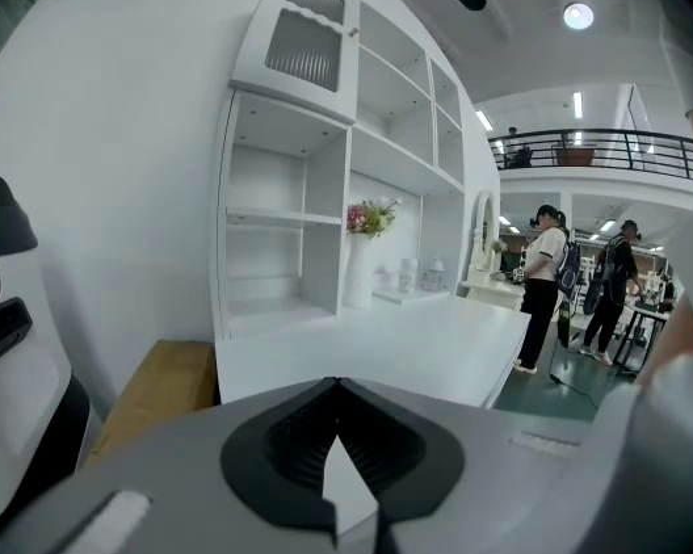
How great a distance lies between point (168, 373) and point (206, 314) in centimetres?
22.7

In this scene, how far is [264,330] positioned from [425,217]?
954 mm

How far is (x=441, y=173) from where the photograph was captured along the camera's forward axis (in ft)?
2.250

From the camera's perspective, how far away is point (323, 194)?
0.513 metres

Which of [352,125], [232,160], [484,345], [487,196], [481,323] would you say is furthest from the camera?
[487,196]

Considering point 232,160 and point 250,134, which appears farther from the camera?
point 232,160

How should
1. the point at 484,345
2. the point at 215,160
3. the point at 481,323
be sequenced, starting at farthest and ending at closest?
the point at 481,323, the point at 484,345, the point at 215,160

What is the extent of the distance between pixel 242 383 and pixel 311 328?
8.56 inches

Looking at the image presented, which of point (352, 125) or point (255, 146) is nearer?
point (352, 125)

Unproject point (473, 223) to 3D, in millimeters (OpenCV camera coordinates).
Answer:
(1067, -454, 1509)

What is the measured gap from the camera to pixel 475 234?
145.4 cm

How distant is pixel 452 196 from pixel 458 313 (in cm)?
58.9

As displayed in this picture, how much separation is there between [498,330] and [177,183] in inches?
38.35

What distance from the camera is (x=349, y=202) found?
0.758 metres

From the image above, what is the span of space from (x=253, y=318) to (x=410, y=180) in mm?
788

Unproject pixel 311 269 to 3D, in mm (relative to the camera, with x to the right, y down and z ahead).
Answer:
(-103, -22, 582)

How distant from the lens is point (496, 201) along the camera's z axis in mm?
1965

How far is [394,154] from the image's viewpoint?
56.6 cm

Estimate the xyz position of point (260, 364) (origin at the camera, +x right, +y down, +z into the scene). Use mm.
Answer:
(-134, 137, 277)

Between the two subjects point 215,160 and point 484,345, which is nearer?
point 215,160

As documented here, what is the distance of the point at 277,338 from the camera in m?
0.371

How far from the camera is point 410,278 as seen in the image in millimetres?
798

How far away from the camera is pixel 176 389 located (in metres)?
0.265
